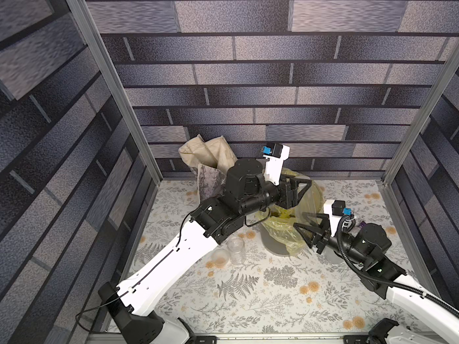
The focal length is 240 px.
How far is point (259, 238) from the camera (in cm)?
100.1
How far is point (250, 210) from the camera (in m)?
0.512
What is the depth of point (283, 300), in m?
0.854
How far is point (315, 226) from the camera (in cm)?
69.8
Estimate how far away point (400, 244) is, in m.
0.996
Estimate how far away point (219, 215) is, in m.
0.457
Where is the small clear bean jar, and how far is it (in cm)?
(238, 255), 93.9 cm
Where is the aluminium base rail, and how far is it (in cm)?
(382, 343), 65.5 cm
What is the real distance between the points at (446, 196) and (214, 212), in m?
0.864
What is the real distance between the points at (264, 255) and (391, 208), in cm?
66.0
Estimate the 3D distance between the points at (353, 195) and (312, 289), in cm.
52.7
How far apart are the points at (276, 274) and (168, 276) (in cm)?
56.1
